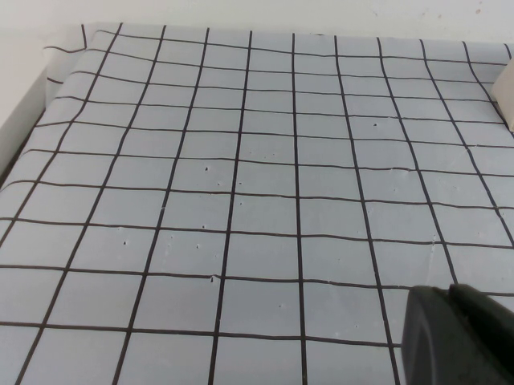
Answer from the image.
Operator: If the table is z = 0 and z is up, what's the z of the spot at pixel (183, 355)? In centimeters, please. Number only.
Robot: 0.0
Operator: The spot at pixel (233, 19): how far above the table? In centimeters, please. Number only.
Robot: 1.9
